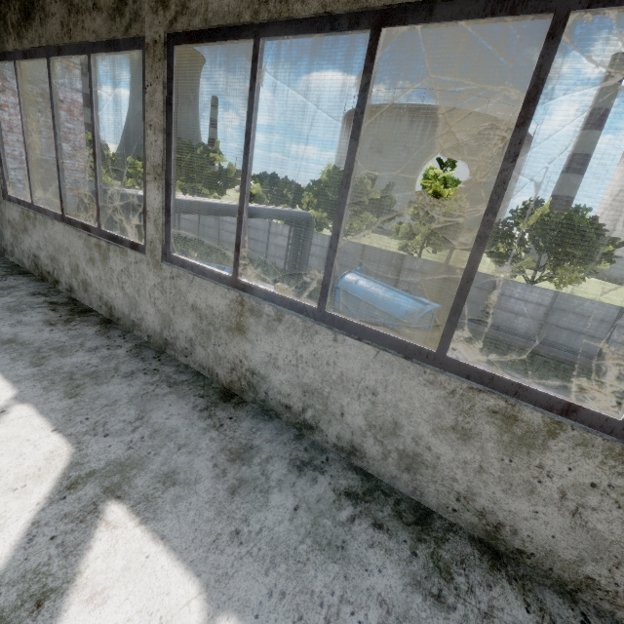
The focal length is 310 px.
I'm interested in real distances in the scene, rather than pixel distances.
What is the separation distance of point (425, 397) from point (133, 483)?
1574 mm

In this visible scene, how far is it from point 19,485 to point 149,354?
1312 millimetres

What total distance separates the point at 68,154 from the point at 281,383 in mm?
11754

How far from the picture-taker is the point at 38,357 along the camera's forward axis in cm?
241

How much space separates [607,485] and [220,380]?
7.54 feet

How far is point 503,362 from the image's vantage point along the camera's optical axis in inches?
634

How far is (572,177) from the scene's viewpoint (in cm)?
5991

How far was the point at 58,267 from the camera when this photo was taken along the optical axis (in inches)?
140

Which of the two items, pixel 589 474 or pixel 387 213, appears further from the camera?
pixel 387 213

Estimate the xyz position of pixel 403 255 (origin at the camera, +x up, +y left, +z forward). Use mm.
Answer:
(3771, -6131, 20984)

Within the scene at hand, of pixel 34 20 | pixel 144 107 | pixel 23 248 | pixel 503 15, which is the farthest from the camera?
pixel 23 248

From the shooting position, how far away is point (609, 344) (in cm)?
1662

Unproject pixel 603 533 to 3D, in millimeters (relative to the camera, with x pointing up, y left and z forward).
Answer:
(-965, -1266, 1357)

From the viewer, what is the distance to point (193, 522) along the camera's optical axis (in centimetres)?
147

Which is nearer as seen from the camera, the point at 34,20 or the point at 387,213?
the point at 34,20

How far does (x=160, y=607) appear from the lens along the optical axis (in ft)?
3.81

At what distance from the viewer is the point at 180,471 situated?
1.71 m

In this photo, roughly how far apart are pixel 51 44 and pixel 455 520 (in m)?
4.73

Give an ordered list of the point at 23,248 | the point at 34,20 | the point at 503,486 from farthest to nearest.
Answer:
the point at 23,248
the point at 34,20
the point at 503,486

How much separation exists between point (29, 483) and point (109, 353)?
127cm

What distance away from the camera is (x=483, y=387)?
1.52m

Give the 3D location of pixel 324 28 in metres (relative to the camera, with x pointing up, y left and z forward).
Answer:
(1.40, -0.06, 1.54)

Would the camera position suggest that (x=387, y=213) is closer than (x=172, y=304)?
No
